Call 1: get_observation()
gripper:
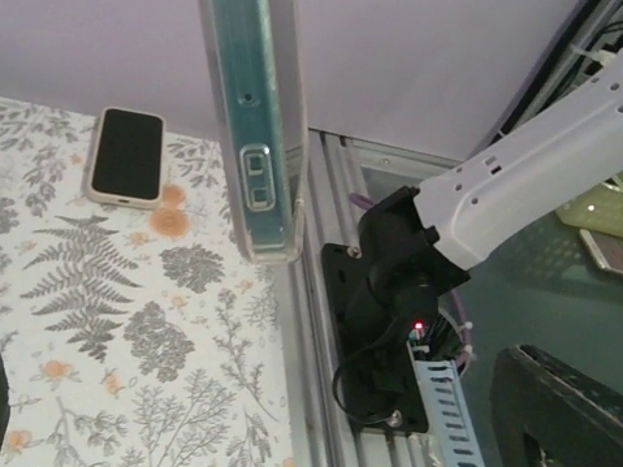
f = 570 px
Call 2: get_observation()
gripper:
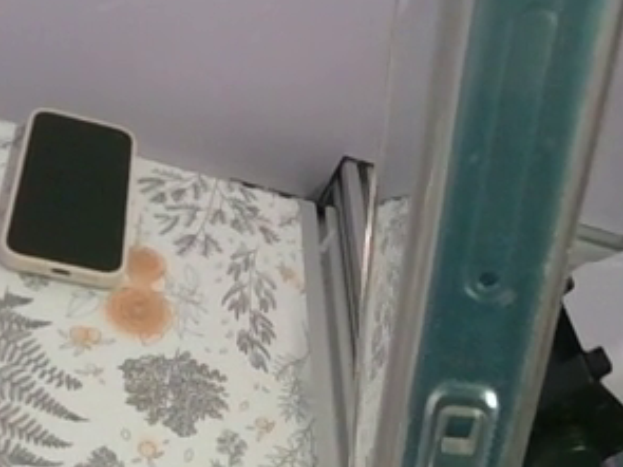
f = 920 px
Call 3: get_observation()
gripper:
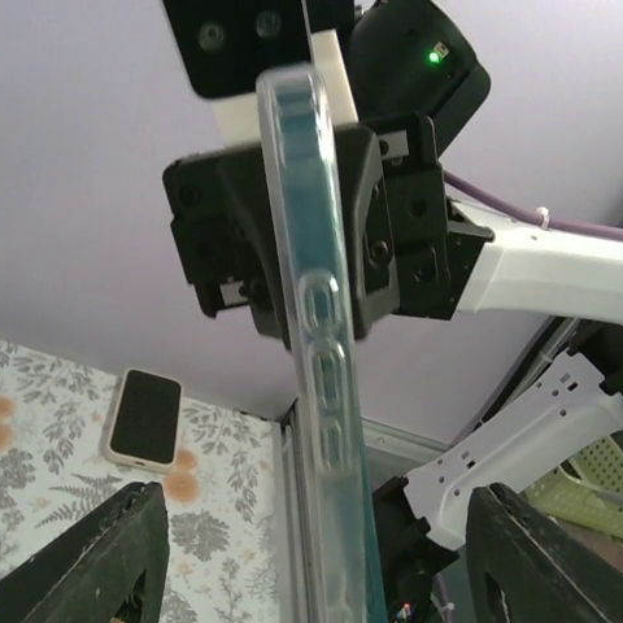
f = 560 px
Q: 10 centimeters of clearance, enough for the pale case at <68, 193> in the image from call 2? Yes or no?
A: yes
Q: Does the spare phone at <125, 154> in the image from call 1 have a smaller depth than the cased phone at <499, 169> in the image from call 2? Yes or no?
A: no
